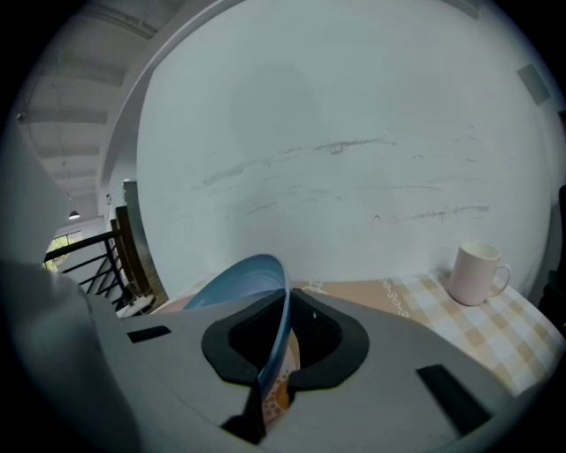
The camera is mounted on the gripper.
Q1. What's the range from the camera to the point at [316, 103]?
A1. 9 inches.

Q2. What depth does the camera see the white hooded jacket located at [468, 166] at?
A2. The camera can't see the white hooded jacket from here.

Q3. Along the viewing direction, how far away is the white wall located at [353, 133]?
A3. 9 inches.

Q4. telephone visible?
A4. No.

